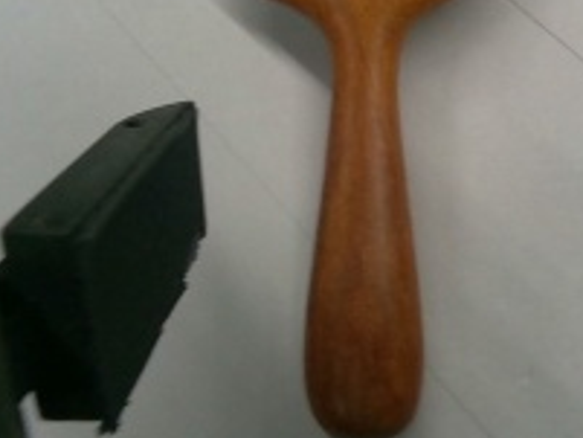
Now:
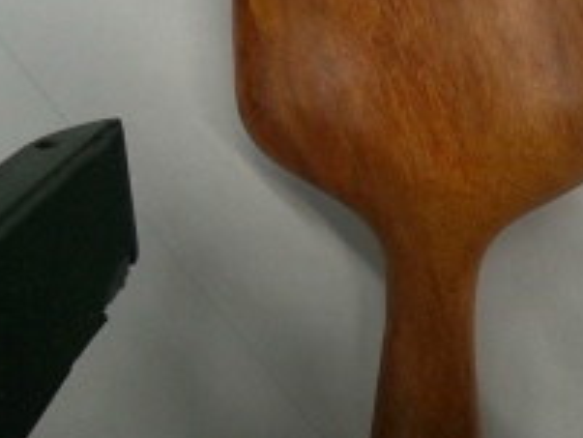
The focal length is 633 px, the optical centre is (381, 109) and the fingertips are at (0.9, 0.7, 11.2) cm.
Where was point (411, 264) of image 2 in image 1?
[344, 42]
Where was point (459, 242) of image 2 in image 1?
[379, 22]
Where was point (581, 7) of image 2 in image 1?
out of view
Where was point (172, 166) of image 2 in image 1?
[181, 29]
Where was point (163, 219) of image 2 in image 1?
[174, 67]
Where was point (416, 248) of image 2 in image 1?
[347, 29]
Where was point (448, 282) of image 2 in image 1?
[372, 54]
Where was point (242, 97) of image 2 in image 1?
out of view
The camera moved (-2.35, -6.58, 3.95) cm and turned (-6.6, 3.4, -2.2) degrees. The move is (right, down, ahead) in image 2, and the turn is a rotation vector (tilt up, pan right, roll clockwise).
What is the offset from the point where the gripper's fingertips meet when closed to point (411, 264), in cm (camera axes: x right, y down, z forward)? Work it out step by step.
Same point in image 1: (344, 42)
Lens distortion: small
With the camera's turn undone = (344, 42) rotated by (6.6, -3.4, 2.2) degrees = (309, -36)
Shift in y = -36 − 264 = -300 px
Pixels from centre = -36 − 109 = -145 px
Depth = (focal length × move down − pixels from centre × move ahead) / shift = (633 × (-6.58) − (-145) × 3.95) / (-300) = (-4165.14 − (-572.75)) / (-300) = -3592.39 / (-300) = 12.0 cm
Right of the camera = (x − centre x) × depth / focal length = (411 − 381) × 12.0 / 633 = 0.6 cm
Down from the camera = (y − centre y) × depth / focal length = (264 − 109) × 12.0 / 633 = 2.9 cm
From the fingertips = (right, down, depth) − fingertips = (0.6, 2.9, 12.0) − (0.9, 0.7, 11.2) = (-0.3, 2.2, 0.8) cm
Would the fingertips close on that exact spot? no
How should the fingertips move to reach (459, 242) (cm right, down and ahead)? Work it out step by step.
Same point in image 1: (379, 22)
Lens distortion: small
With the camera's turn undone = (379, 22) rotated by (6.6, -3.4, 2.2) degrees = (346, -55)
Shift in y = -55 − 242 = -297 px
Pixels from centre = -55 − 109 = -164 px
Depth = (focal length × move down − pixels from centre × move ahead) / shift = (633 × (-6.58) − (-164) × 3.95) / (-297) = (-4165.14 − (-647.8)) / (-297) = -3517.34 / (-297) = 11.8 cm
Right of the camera = (x − centre x) × depth / focal length = (459 − 381) × 11.8 / 633 = 1.5 cm
Down from the camera = (y − centre y) × depth / focal length = (242 − 109) × 11.8 / 633 = 2.5 cm
From the fingertips = (right, down, depth) − fingertips = (1.5, 2.5, 11.8) − (0.9, 0.7, 11.2) = (0.6, 1.8, 0.6) cm
Would the fingertips close on that exact spot? no
